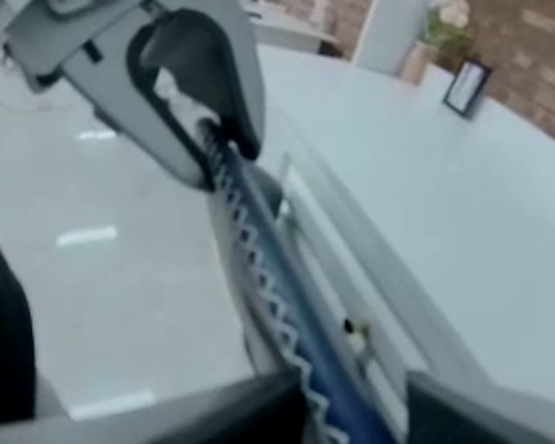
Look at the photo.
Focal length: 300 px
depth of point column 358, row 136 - 41 cm
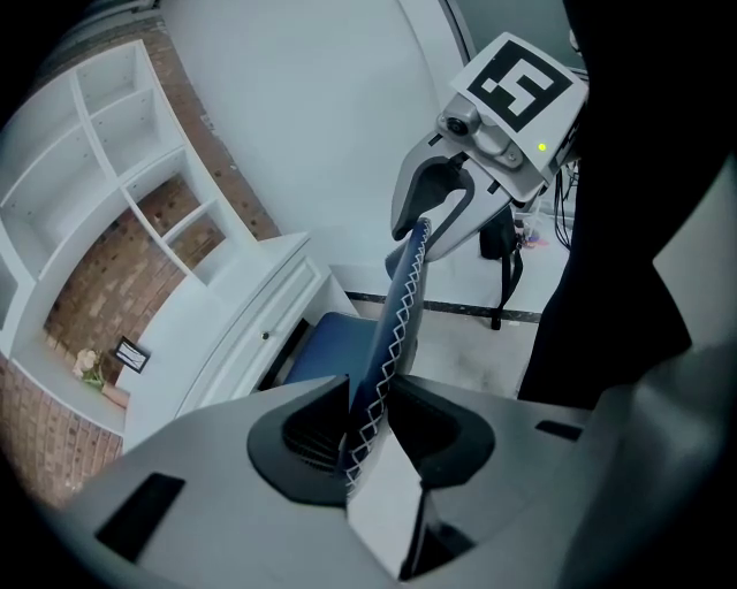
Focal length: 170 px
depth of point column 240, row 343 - 34 cm
